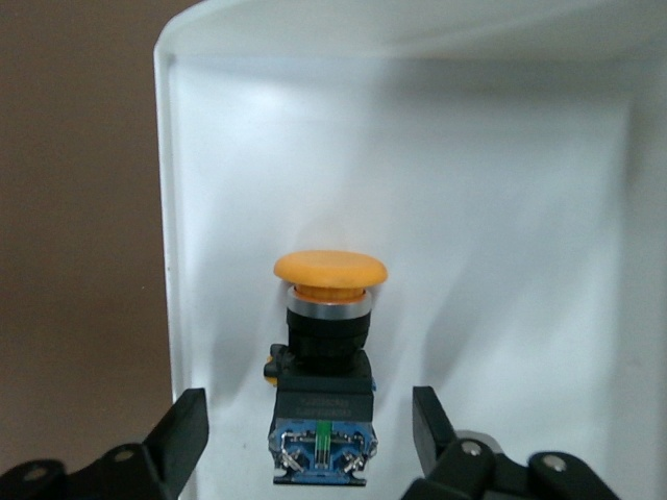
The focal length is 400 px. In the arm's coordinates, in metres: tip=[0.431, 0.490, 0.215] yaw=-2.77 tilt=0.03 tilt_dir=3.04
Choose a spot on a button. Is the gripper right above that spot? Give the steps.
Button: at (324, 367)
Spot straight below the gripper: (309, 398)
Gap right in the picture ≈ 0.006 m
Gap up in the picture ≈ 0.015 m
Picture right, in the arm's axes = (cos(yaw), sin(yaw)) = (cos(-2.77), sin(-2.77)) = (-0.932, -0.363)
Picture up, in the arm's axes = (-sin(yaw), cos(yaw)) = (0.363, -0.932)
Move = gap right × picture right + gap up × picture up = 0.006 × (-0.932, -0.363) + 0.015 × (0.363, -0.932) = (0.000, -0.016) m
Goal = tip + move = (0.431, 0.490) + (0.000, -0.016) = (0.431, 0.474) m
Length of the move = √(0.000² + (-0.016)²) = 0.016 m
Lined up (within 0.02 m)? 0.016 < 0.02, so yes
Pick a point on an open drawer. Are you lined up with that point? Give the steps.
Open drawer: at (499, 156)
Spot straight below the gripper: (309, 398)
Gap right in the picture ≈ 0.083 m
Gap up in the picture ≈ 0.097 m
Picture right, in the arm's axes = (cos(yaw), sin(yaw)) = (cos(-2.77), sin(-2.77)) = (-0.932, -0.363)
Picture up, in the arm's axes = (-sin(yaw), cos(yaw)) = (0.363, -0.932)
Move = gap right × picture right + gap up × picture up = 0.083 × (-0.932, -0.363) + 0.097 × (0.363, -0.932) = (-0.042, -0.121) m
Goal = tip + move = (0.431, 0.490) + (-0.042, -0.121) = (0.389, 0.369) m
Length of the move = √((-0.042)² + (-0.121)²) = 0.128 m
Lined up (within 0.02 m)? 0.128 ≥ 0.02, so no
